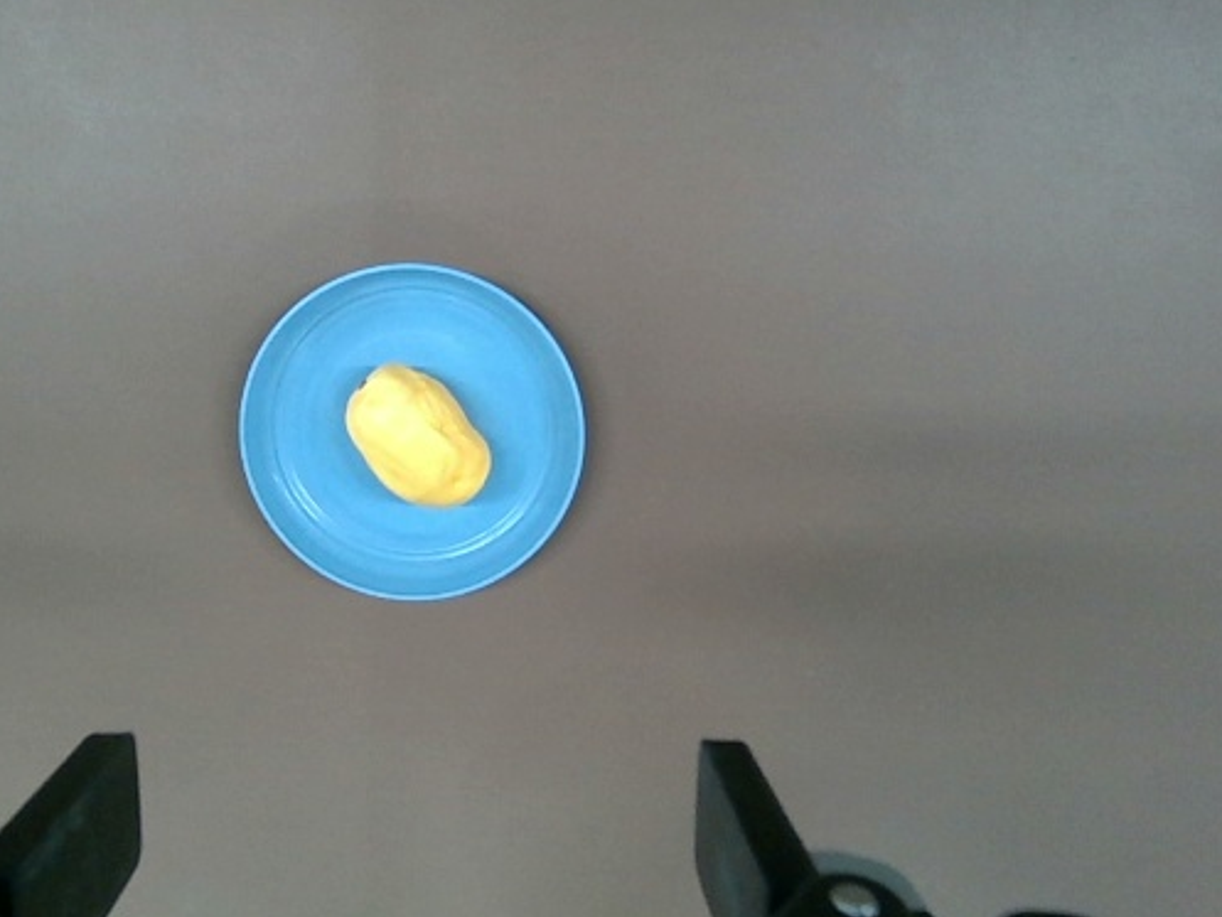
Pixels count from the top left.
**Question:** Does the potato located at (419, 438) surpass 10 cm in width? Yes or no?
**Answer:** No

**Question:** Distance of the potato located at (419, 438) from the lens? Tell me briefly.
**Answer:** I'd say 51.6 cm.

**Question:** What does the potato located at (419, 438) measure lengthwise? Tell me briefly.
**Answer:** Approximately 8.8 cm.

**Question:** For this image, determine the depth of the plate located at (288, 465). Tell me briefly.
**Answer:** 56.8 cm.

